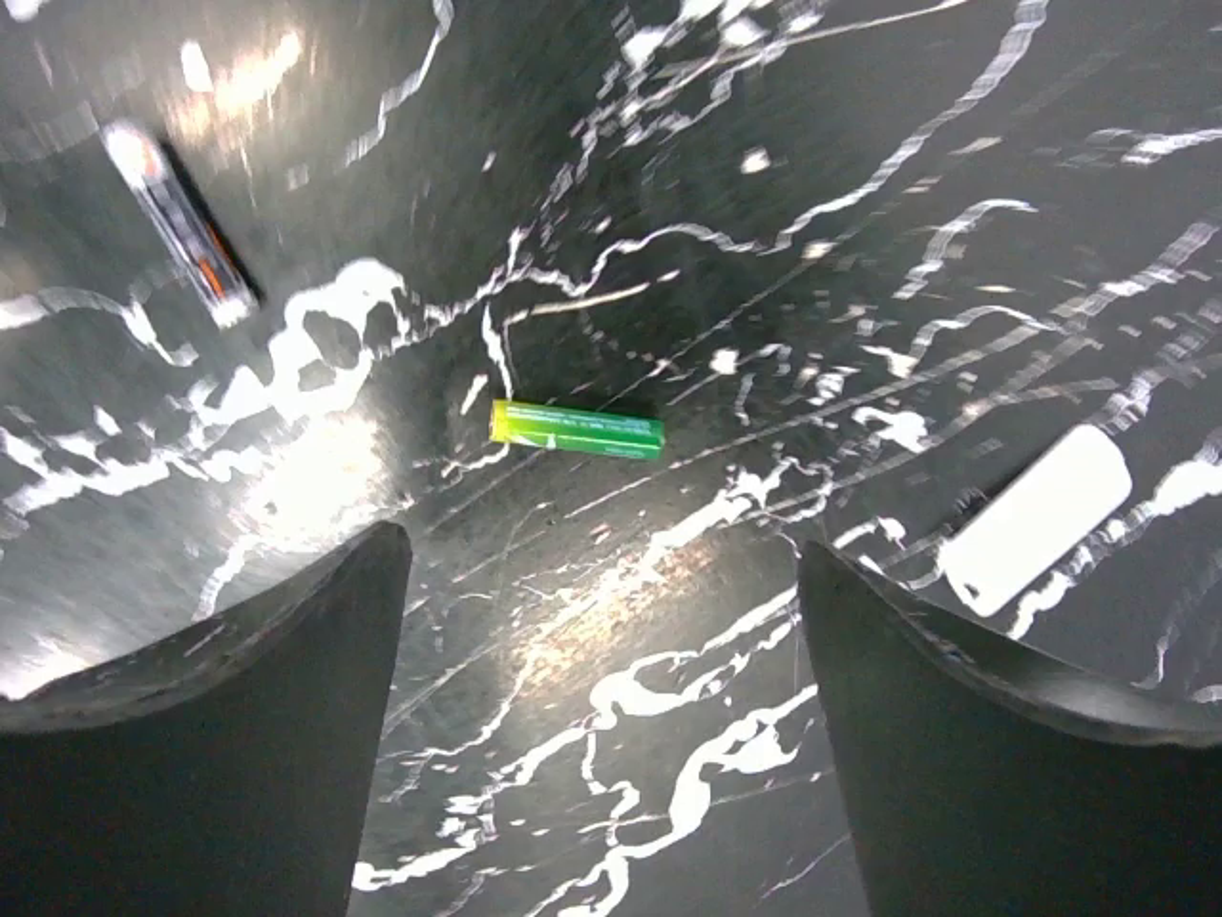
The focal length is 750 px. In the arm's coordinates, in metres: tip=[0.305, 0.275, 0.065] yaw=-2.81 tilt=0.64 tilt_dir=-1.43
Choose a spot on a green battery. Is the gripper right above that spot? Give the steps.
Green battery: at (531, 425)
Spot straight below the gripper: (584, 492)
Error right in the image ≈ -0.013 m
Error up in the image ≈ 0.020 m
Image right, in the arm's axes = (cos(yaw), sin(yaw)) = (cos(-2.81), sin(-2.81)) = (-0.946, -0.326)
Image up, in the arm's axes = (-sin(yaw), cos(yaw)) = (0.326, -0.946)
Move = error right × image right + error up × image up = -0.013 × (-0.946, -0.326) + 0.020 × (0.326, -0.946) = (0.019, -0.015) m
Target = tip + move = (0.305, 0.275) + (0.019, -0.015) = (0.324, 0.260) m
Distance to move = √(0.019² + (-0.015)²) = 0.024 m
Lined up (within 0.02 m)? 0.024 ≥ 0.02, so no
